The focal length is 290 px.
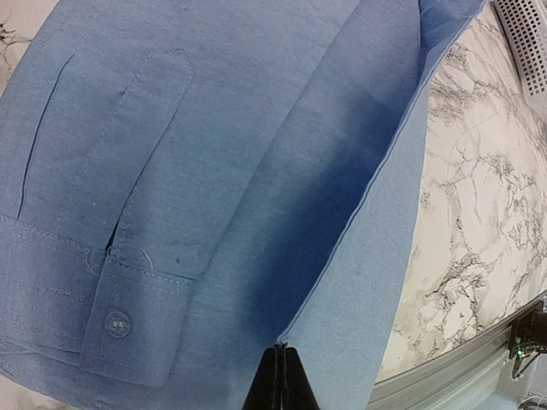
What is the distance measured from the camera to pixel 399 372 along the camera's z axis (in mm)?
198

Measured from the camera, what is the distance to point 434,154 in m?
0.223

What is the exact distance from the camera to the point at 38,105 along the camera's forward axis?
0.103 metres

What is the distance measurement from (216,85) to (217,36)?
0.033m

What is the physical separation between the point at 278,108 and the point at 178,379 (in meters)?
0.153

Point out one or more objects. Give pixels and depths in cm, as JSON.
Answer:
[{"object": "buttoned cuff", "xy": [102, 307], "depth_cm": 11.2}]

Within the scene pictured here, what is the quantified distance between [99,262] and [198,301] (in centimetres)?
5.1

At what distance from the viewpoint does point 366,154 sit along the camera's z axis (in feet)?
0.568

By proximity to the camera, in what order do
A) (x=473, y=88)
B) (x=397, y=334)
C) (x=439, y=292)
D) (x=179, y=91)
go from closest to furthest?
(x=179, y=91), (x=397, y=334), (x=439, y=292), (x=473, y=88)

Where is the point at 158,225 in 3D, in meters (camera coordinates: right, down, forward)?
(-0.056, 0.007, 0.127)

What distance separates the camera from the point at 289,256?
14.9 cm

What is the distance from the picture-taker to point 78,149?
11.3 centimetres

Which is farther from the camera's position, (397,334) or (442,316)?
(442,316)

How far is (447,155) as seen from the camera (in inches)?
9.17

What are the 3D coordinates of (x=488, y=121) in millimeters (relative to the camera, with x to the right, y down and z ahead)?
(265, -113, 287)

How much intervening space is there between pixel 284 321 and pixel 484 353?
1.043 ft

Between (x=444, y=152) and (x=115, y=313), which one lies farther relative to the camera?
(x=444, y=152)

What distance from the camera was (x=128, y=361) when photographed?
0.365ft
